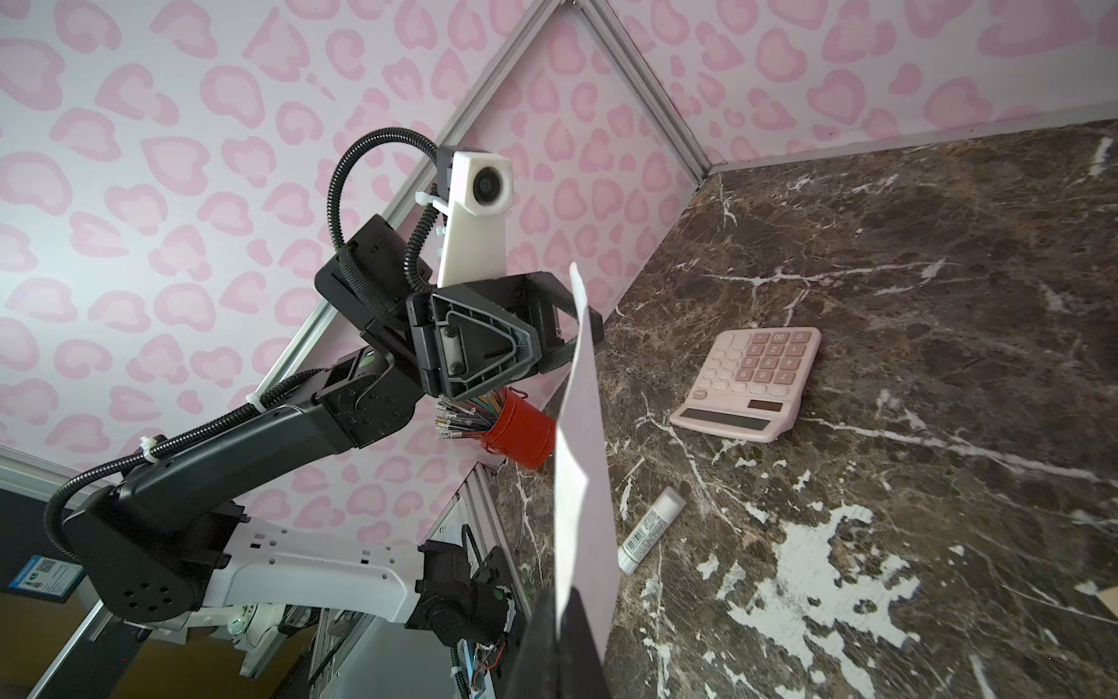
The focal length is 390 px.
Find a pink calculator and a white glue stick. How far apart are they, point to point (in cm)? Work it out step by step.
Pink calculator: pixel (743, 396), depth ≈ 41.6 cm
White glue stick: pixel (669, 503), depth ≈ 41.9 cm
Difference across the image ≈ 13.2 cm
Depth difference = 41.9 − 41.6 = 0.3 cm
Total distance = √(difference across the image² + depth difference²) = √(13.2² + 0.3²) = 13.2 cm
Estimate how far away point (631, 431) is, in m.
0.54
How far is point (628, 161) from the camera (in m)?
0.76
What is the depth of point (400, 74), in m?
0.60
